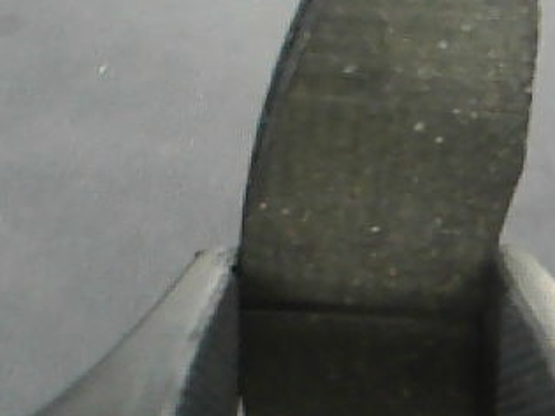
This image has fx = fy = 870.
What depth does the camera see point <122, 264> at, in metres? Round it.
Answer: The depth is 0.47 metres.
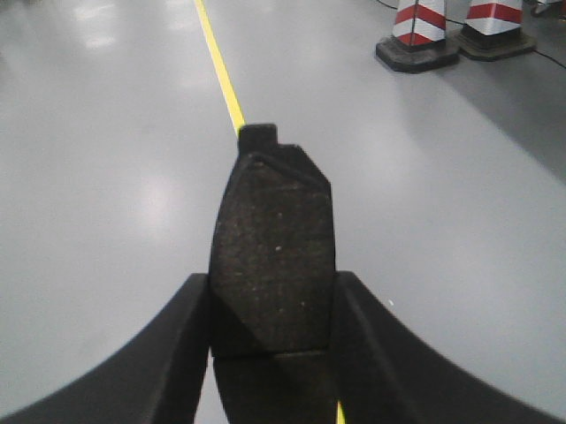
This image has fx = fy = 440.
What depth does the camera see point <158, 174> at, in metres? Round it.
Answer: The depth is 1.75 metres.
